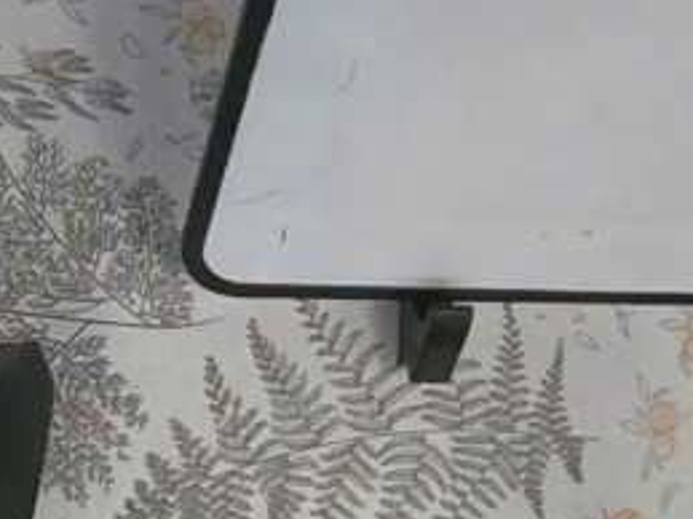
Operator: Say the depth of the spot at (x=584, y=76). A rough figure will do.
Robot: 11 inches or so.
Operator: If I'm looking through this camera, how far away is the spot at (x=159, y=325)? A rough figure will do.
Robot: It's roughly 14 inches from the lens.
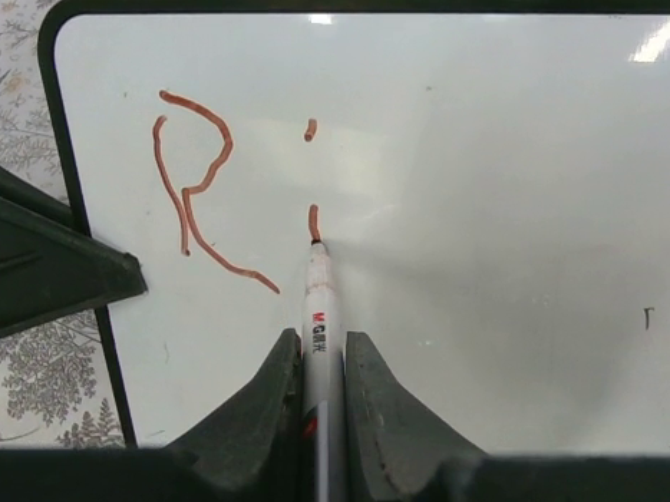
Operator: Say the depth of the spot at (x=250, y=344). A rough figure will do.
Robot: 9 inches or so.
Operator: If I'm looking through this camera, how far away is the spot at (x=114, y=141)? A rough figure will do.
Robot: It's roughly 8 inches from the lens.
